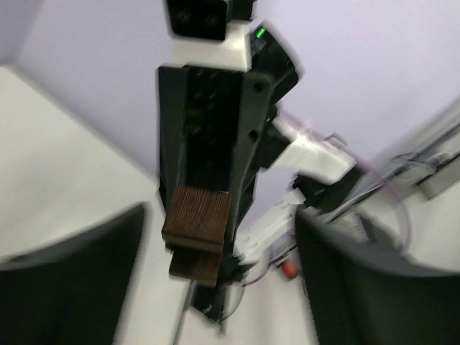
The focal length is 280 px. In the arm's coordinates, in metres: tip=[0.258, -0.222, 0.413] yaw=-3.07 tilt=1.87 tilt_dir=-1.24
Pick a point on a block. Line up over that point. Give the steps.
Block: at (198, 215)
Where the gripper would land: (217, 207)
Error right in the picture ≈ -0.008 m
Error up in the picture ≈ -0.007 m
Picture right, in the arm's axes = (cos(yaw), sin(yaw)) = (cos(-3.07), sin(-3.07)) = (-0.997, -0.072)
Picture up, in the arm's axes = (-sin(yaw), cos(yaw)) = (0.072, -0.997)
Move = error right × picture right + error up × picture up = -0.008 × (-0.997, -0.072) + (-0.007) × (0.072, -0.997) = (0.007, 0.008) m
New position = tip + move = (0.258, -0.222) + (0.007, 0.008) = (0.265, -0.214) m
Length of the move = √(0.007² + 0.008²) = 0.011 m
Lined up to begin with (within 0.02 m)? 0.011 < 0.02, so yes
